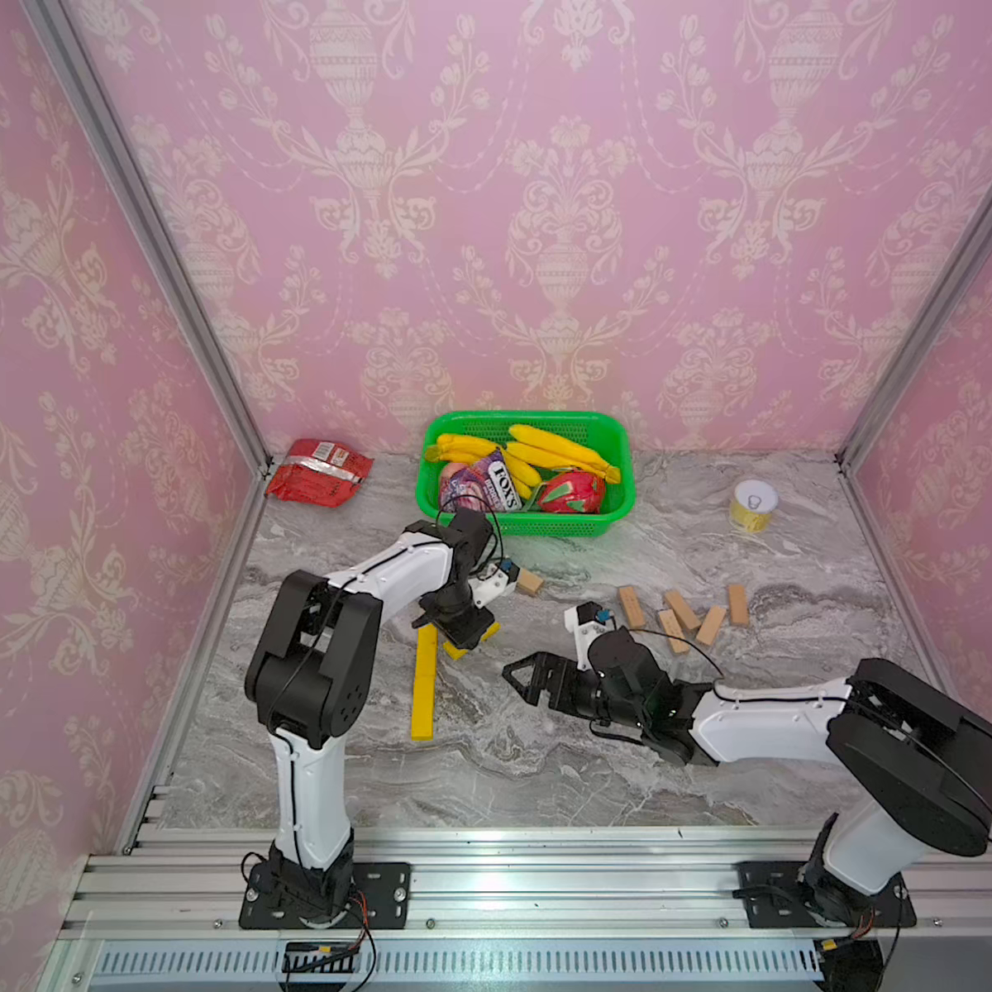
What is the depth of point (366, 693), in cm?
57.1
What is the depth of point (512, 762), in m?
0.860
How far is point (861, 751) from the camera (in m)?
0.461
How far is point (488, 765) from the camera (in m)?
0.859
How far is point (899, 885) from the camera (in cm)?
75.6
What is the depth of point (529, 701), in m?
0.757
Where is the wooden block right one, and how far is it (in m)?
(632, 608), 1.001 m
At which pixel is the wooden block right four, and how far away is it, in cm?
(738, 593), 103.1 cm
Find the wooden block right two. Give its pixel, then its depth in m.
(686, 617), 0.991 m
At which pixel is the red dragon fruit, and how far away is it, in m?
(576, 490), 1.058 m
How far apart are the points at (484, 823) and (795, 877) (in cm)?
39.3
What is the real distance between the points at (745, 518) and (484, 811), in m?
0.649
